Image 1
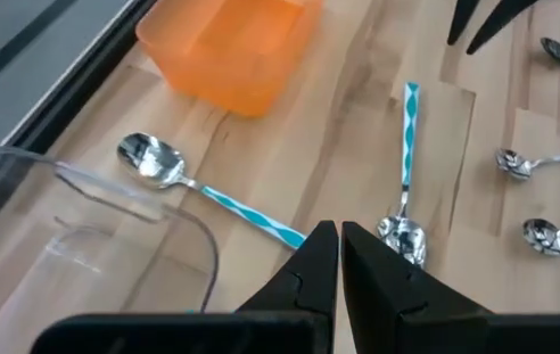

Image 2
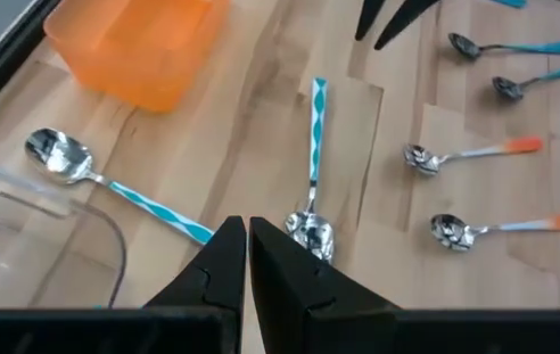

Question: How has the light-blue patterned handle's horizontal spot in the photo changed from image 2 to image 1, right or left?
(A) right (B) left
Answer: (A)

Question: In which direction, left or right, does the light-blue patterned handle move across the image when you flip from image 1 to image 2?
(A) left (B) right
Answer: (A)

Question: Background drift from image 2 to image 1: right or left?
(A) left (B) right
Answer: (B)

